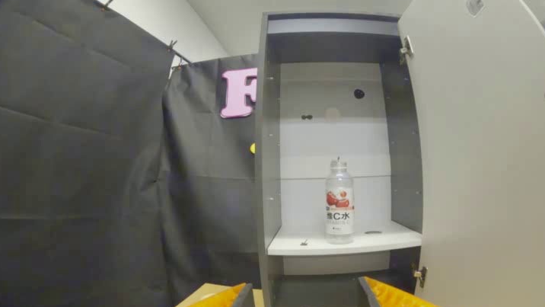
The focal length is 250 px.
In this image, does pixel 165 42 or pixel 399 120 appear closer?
pixel 399 120

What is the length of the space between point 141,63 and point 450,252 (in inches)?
55.66

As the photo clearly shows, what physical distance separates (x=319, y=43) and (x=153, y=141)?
914 mm

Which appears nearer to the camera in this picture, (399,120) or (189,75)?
(399,120)

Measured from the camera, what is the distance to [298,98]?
2.507 feet

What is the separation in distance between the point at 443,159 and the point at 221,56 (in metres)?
2.870

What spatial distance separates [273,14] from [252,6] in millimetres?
1981

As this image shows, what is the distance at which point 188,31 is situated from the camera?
77.11 inches

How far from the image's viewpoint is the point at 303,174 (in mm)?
732

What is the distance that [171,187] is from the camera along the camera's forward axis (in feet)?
3.531

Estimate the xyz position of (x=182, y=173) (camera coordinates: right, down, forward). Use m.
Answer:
(-0.427, 0.104, 1.091)

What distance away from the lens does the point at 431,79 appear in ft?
1.242

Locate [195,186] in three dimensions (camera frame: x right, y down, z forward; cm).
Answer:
(-35.7, 16.8, 107.1)

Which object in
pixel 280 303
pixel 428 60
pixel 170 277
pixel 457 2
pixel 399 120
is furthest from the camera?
pixel 170 277

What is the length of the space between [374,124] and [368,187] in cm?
23.1

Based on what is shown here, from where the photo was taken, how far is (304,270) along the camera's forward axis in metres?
0.673

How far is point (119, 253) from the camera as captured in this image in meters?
0.765

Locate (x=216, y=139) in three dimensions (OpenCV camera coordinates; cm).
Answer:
(-26.8, -7.4, 113.9)

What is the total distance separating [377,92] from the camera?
737 millimetres

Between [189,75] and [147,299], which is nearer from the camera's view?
[147,299]

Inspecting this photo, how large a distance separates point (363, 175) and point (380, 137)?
5.92 inches

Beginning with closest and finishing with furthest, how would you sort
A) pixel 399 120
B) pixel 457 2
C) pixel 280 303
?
pixel 457 2, pixel 280 303, pixel 399 120

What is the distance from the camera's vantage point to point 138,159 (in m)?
0.996
